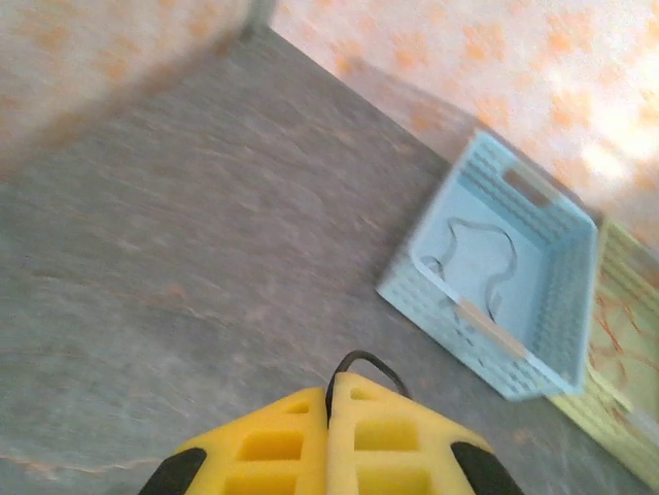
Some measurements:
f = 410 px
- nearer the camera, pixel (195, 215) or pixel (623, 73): Pixel (195, 215).
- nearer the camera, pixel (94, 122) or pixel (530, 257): Pixel (94, 122).
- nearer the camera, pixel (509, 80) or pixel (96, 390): Pixel (96, 390).
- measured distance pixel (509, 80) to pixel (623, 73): 12 cm.
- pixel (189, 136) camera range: 45 cm.
